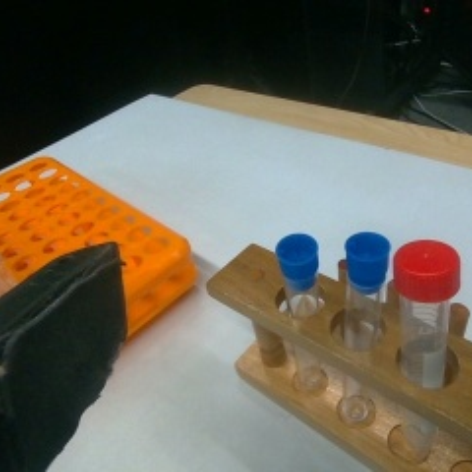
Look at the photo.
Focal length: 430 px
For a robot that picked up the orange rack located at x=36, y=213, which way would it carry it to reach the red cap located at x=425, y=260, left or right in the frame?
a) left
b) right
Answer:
b)
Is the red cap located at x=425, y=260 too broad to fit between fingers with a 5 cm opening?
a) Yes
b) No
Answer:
b)
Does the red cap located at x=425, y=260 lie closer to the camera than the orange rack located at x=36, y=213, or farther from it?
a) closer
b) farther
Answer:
a)
